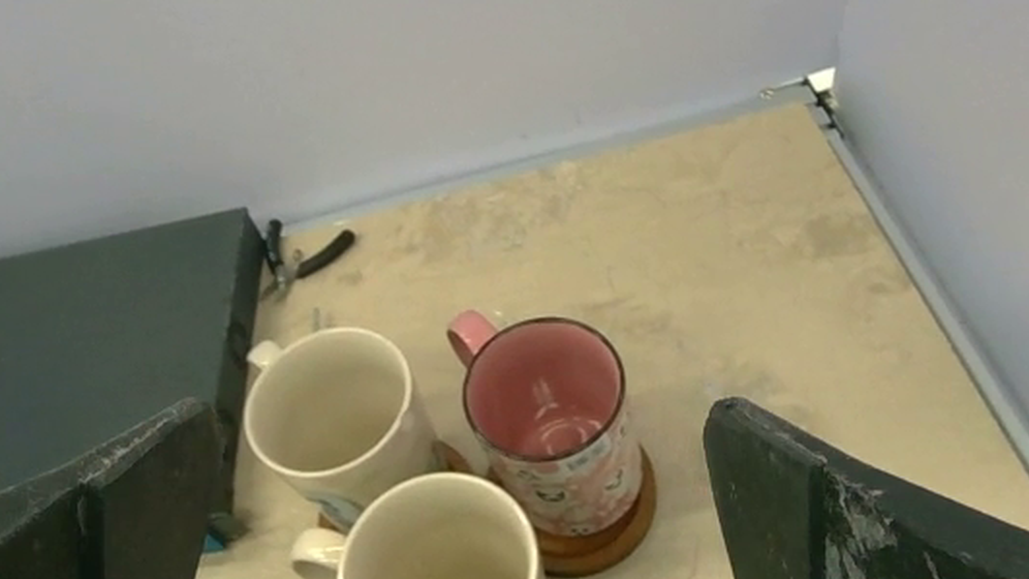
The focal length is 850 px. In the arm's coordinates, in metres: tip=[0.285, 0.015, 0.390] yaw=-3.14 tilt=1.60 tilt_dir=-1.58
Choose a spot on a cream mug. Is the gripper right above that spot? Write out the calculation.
Cream mug: pixel (435, 564)
Spot straight below the gripper: below the image
Offset right in the image ≈ -0.093 m
Offset up in the image ≈ 0.111 m
Image right, in the arm's axes = (cos(yaw), sin(yaw)) = (cos(-3.14), sin(-3.14)) = (-1.000, -0.002)
Image up, in the arm's axes = (-sin(yaw), cos(yaw)) = (0.002, -1.000)
Move = offset right × image right + offset up × image up = -0.093 × (-1.000, -0.002) + 0.111 × (0.002, -1.000) = (0.093, -0.111) m
New position = tip + move = (0.285, 0.015) + (0.093, -0.111) = (0.378, -0.096) m
Distance to move = √(0.093² + (-0.111)²) = 0.145 m
Lined up (within 0.02 m)? 0.145 ≥ 0.02, so no
